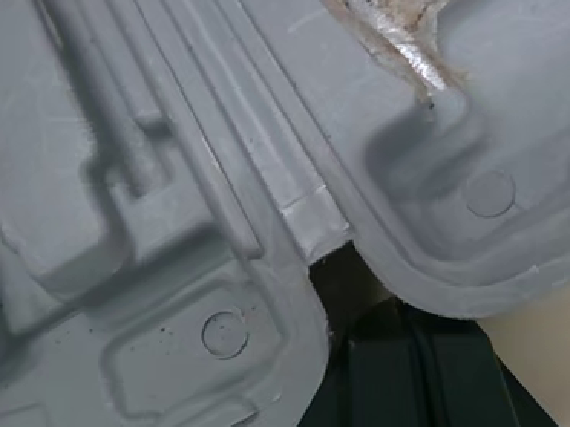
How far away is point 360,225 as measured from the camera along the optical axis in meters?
0.083

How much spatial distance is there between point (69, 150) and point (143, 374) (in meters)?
0.040

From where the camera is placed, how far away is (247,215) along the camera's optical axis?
9.1 centimetres

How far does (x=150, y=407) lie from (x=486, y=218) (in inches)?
2.43

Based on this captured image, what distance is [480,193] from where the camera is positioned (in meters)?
0.093

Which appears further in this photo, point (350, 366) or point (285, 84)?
point (285, 84)

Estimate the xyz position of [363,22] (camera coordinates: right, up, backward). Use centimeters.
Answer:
(1.4, 3.3, -10.5)

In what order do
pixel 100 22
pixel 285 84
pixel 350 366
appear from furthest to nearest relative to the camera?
pixel 100 22, pixel 285 84, pixel 350 366

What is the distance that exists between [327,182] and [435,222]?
0.063ft

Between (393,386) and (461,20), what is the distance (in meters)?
0.066

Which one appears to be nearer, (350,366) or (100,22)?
(350,366)

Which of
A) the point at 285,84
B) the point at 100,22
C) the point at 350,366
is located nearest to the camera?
the point at 350,366

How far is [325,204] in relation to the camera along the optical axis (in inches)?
3.39

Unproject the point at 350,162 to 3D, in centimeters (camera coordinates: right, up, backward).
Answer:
(1.0, 0.7, -8.8)

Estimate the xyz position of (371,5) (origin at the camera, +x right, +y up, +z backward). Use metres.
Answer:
(0.015, 0.037, -0.108)

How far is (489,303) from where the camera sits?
71 millimetres

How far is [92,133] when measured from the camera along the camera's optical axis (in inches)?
4.21

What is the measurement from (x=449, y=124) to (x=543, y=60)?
0.064 ft

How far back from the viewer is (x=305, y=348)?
0.078m

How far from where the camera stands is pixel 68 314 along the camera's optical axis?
10.7 cm

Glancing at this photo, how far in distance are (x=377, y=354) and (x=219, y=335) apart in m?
0.032

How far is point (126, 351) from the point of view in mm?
102

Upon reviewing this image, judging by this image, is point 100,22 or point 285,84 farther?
point 100,22
